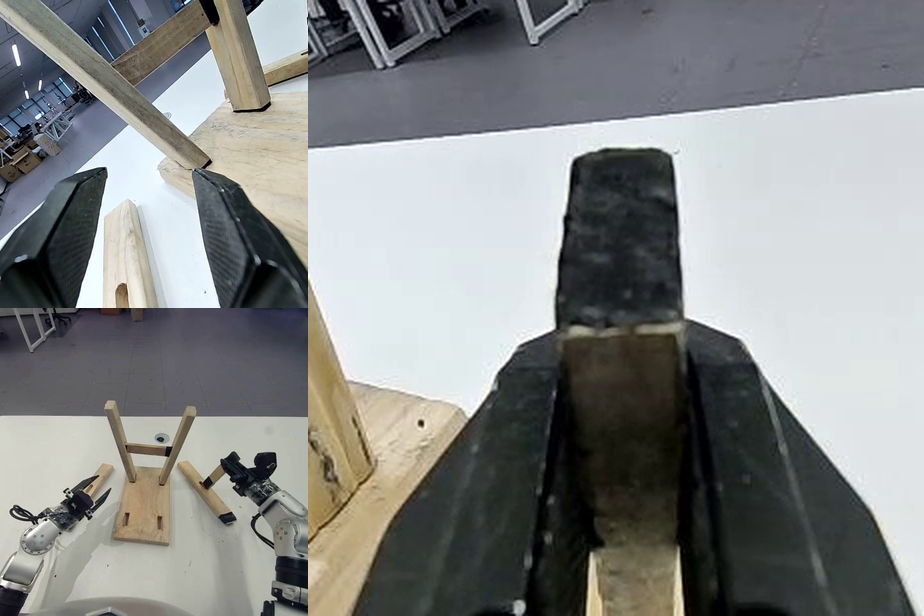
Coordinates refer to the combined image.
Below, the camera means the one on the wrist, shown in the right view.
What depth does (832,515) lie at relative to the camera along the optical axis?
0.202 feet

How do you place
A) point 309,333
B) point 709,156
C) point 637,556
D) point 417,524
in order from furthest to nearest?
point 709,156 > point 309,333 > point 637,556 > point 417,524

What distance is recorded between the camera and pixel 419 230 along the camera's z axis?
0.424 m

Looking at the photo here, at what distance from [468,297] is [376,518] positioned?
0.154 m

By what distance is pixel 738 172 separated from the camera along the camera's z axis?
1.194 feet

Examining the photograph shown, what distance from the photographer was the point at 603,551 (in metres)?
0.088

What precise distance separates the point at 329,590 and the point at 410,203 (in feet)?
1.062

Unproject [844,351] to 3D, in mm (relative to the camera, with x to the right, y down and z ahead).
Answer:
(91, 17, 238)

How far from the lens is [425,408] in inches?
9.47

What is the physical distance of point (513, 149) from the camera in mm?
489

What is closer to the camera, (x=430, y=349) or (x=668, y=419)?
(x=668, y=419)

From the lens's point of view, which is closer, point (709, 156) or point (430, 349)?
point (430, 349)

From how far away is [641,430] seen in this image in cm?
7.4

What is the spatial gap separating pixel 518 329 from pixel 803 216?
0.158 meters

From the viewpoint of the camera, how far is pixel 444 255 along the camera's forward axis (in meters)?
0.386

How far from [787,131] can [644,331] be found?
0.358m

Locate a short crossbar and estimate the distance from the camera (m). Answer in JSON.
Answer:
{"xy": [617, 387], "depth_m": 0.070}

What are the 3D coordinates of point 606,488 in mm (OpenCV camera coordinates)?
(-1, 24, 80)
